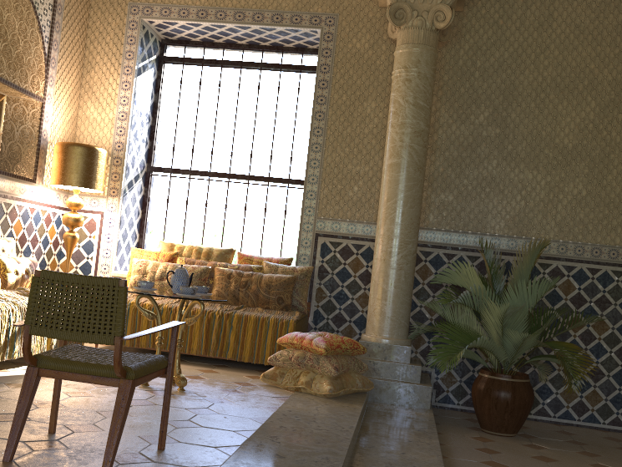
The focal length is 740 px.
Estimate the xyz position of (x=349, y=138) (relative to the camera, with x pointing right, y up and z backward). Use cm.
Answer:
(56, 140, -1092)

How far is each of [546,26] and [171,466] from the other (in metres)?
8.51

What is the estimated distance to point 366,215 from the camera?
10819 millimetres

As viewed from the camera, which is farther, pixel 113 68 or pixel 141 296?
pixel 113 68

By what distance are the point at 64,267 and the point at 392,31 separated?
6.07 metres

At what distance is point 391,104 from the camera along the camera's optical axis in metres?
10.1

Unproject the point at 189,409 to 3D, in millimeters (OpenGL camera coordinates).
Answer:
(-1106, -1610, -6698)

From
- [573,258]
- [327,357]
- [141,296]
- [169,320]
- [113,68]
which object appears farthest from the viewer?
[113,68]

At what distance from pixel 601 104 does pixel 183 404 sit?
23.8ft

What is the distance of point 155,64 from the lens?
12.2 metres

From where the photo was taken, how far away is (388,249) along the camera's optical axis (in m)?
9.83

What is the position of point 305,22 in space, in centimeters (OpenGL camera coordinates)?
(-9, 314, -1111)

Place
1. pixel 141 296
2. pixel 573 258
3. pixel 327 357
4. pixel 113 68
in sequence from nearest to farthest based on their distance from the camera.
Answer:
pixel 141 296 → pixel 327 357 → pixel 573 258 → pixel 113 68

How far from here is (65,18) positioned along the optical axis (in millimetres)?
10831

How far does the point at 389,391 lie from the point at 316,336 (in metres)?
1.48

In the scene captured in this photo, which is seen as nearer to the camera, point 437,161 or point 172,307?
point 172,307

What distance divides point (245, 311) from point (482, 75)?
4.78 meters

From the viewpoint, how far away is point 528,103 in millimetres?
10626

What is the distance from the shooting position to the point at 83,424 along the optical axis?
568 cm

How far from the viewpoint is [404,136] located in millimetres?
9887

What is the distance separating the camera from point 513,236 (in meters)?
10.5

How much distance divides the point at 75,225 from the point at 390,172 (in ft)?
14.8

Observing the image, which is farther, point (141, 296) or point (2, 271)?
point (2, 271)
